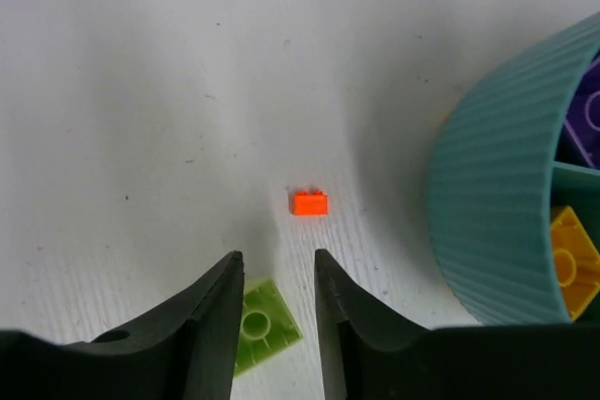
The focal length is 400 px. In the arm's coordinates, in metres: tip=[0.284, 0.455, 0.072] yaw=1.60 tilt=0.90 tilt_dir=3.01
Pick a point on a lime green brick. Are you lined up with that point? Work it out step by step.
Lime green brick: pixel (269, 330)
Where the gripper would land if lowered straight down: (264, 248)
Gap right in the image ≈ 0.000 m
Gap up in the image ≈ -0.034 m
Image right, in the arm's axes = (cos(yaw), sin(yaw)) = (cos(1.60), sin(1.60)) = (-0.029, 1.000)
Image up, in the arm's axes = (-sin(yaw), cos(yaw)) = (-1.000, -0.029)
Move = gap right × image right + gap up × image up = 0.000 × (-0.029, 1.000) + (-0.034) × (-1.000, -0.029) = (0.034, 0.001) m
Target = tip + move = (0.284, 0.455) + (0.034, 0.001) = (0.318, 0.456) m
Length of the move = √(0.034² + 0.001²) = 0.034 m
Lined up (within 0.02 m)? 0.034 ≥ 0.02, so no
